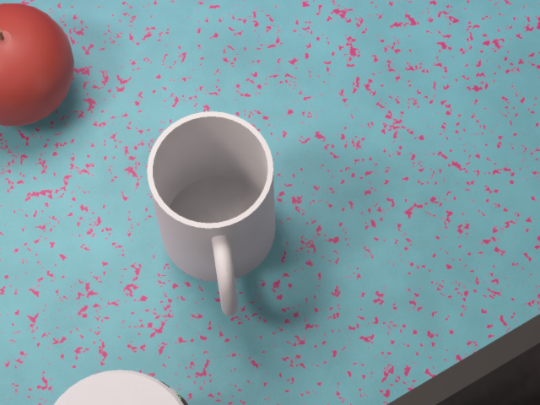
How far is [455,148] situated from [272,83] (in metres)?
0.124

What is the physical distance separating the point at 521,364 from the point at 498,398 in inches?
2.29

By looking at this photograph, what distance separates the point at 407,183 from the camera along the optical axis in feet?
3.277

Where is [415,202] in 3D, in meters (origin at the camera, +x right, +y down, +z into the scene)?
(0.091, 0.000, 0.994)

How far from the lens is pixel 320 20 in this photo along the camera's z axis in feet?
3.416

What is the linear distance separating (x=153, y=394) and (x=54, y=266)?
0.163 meters

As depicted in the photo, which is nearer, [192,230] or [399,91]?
[192,230]

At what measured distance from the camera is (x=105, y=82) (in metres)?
1.028

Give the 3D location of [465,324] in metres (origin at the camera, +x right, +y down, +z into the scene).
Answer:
(0.118, 0.074, 0.965)

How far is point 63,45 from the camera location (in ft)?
3.216

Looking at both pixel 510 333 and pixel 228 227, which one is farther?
pixel 228 227

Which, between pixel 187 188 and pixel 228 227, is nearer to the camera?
pixel 228 227

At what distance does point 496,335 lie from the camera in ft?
3.158

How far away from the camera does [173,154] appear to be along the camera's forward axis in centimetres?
94.0

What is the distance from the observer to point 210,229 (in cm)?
89.2

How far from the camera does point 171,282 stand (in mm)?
978

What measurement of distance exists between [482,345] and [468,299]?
0.030 meters
